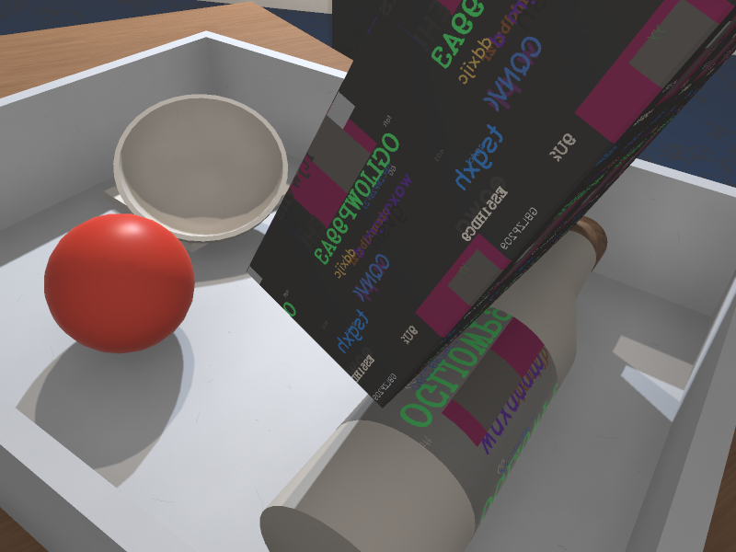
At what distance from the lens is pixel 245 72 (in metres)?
0.46

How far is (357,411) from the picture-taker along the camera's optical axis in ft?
0.73

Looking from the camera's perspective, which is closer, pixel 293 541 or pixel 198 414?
pixel 293 541

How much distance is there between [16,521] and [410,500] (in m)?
0.16

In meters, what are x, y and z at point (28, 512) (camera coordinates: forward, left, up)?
(0.214, 0.117, -0.082)

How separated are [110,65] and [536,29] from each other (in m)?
0.36

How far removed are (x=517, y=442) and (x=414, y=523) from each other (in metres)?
0.06

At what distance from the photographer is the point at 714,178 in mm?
2036

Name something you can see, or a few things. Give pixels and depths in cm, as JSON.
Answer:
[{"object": "bottle", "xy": [443, 426], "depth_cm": 20.8}]

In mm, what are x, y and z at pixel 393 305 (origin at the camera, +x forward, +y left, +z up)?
(162, -7, -8)

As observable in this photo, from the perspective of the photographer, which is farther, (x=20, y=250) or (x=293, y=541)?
(x=20, y=250)

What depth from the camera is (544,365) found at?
24.5 cm

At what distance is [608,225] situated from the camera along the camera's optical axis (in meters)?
0.35

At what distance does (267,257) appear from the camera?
7.16 inches

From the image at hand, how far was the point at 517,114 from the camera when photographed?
12.8 cm

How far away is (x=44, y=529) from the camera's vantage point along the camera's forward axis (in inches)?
8.35

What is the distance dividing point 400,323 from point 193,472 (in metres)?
0.14

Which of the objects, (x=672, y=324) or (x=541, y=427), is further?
(x=672, y=324)
